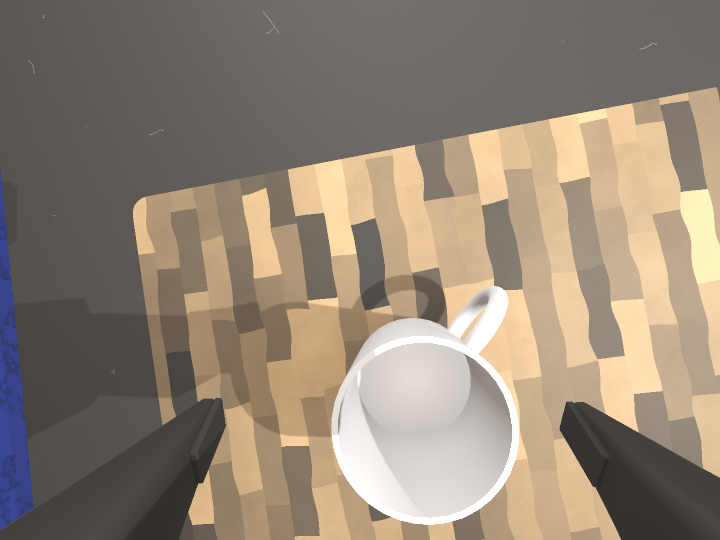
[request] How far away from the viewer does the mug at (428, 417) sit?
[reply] about 11.5 in
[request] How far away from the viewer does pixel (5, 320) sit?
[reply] about 48.1 in
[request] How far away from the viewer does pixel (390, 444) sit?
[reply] about 10.5 in
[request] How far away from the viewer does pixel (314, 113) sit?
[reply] about 12.2 in
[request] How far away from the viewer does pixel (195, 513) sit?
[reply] about 12.0 in
